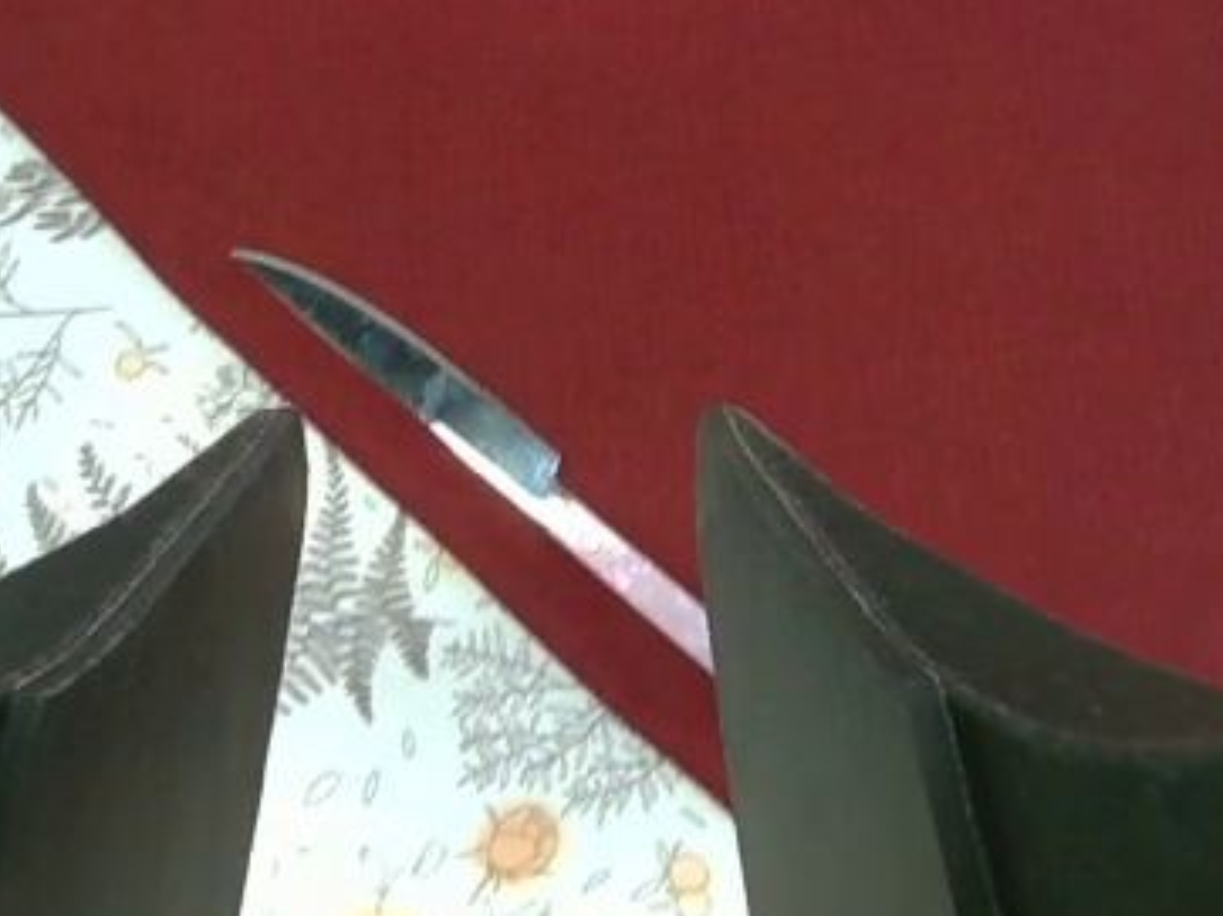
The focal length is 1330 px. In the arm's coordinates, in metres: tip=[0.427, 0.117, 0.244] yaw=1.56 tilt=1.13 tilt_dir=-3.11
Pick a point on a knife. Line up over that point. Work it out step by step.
Knife: pixel (457, 410)
Going straight down, the gripper lands at: (587, 546)
Error right in the picture: about -0.035 m
Error up in the picture: about 0.038 m
Picture right, in the arm's axes = (cos(yaw), sin(yaw)) = (cos(1.56), sin(1.56)) = (0.011, 1.000)
Picture up, in the arm's axes = (-sin(yaw), cos(yaw)) = (-1.000, 0.011)
Move = error right * picture right + error up * picture up = -0.035 * (0.011, 1.000) + 0.038 * (-1.000, 0.011) = (-0.038, -0.035) m
Goal = tip + move = (0.427, 0.117) + (-0.038, -0.035) = (0.389, 0.082) m
Distance to move = sqrt((-0.038)^2 + (-0.035)^2) = 0.052 m
Lined up to begin with (within 0.02 m)? 0.052 >= 0.02, so no
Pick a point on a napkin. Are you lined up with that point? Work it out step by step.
Napkin: pixel (826, 72)
Going straight down, the gripper lands at: (587, 546)
Error right in the picture: about 0.072 m
Error up in the picture: about 0.135 m
Picture right, in the arm's axes = (cos(yaw), sin(yaw)) = (cos(1.56), sin(1.56)) = (0.011, 1.000)
Picture up, in the arm's axes = (-sin(yaw), cos(yaw)) = (-1.000, 0.011)
Move = error right * picture right + error up * picture up = 0.072 * (0.011, 1.000) + 0.135 * (-1.000, 0.011) = (-0.134, 0.073) m
Goal = tip + move = (0.427, 0.117) + (-0.134, 0.073) = (0.293, 0.190) m
Distance to move = sqrt((-0.134)^2 + 0.073^2) = 0.153 m
Lined up (within 0.02 m)? 0.153 >= 0.02, so no
